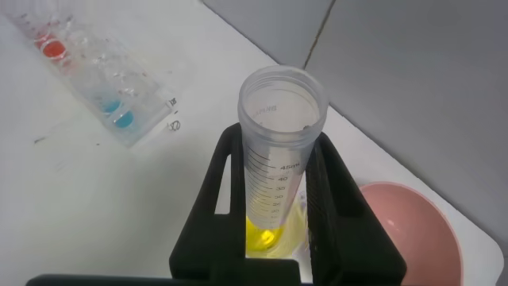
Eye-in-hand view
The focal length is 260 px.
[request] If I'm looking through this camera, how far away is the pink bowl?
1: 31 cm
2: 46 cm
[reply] 1: 31 cm
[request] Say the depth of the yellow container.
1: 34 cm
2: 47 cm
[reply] 1: 34 cm
